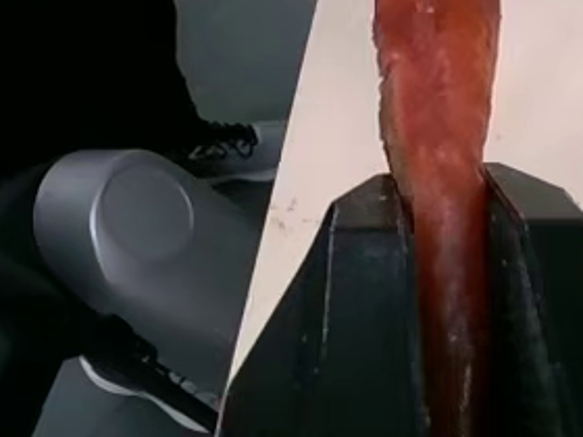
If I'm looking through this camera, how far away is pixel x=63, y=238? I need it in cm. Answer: 43.6cm
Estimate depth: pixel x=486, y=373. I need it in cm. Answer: 7.6cm
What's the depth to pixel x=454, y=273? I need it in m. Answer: 0.079m
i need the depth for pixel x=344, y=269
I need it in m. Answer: 0.071m
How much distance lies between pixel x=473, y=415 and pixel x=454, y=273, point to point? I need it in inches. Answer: 0.5in
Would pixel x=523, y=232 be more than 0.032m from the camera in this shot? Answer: yes
